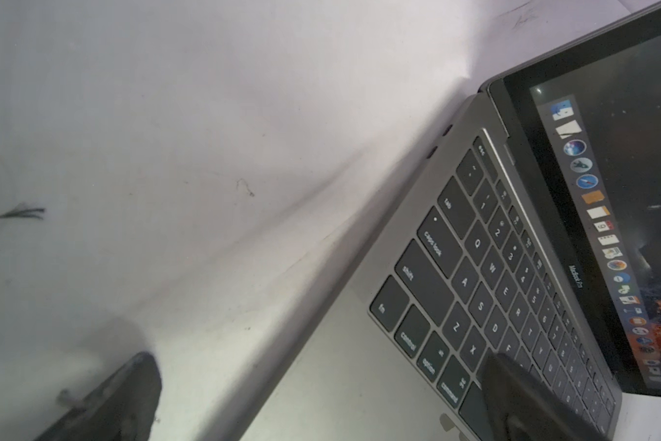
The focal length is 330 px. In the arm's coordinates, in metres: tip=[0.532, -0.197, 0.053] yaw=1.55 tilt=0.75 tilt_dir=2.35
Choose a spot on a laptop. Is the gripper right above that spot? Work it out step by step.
Laptop: pixel (585, 242)
Where the gripper would land: (282, 337)
Error right in the image ≈ 0.202 m
Error up in the image ≈ 0.021 m
Image right, in the arm's axes = (cos(yaw), sin(yaw)) = (cos(1.55), sin(1.55)) = (0.021, 1.000)
Image up, in the arm's axes = (-sin(yaw), cos(yaw)) = (-1.000, 0.021)
Move = error right × image right + error up × image up = 0.202 × (0.021, 1.000) + 0.021 × (-1.000, 0.021) = (-0.017, 0.202) m
Goal = tip + move = (0.532, -0.197) + (-0.017, 0.202) = (0.515, 0.005) m
Length of the move = √((-0.017)² + 0.202²) = 0.203 m
Lined up (within 0.02 m)? 0.203 ≥ 0.02, so no
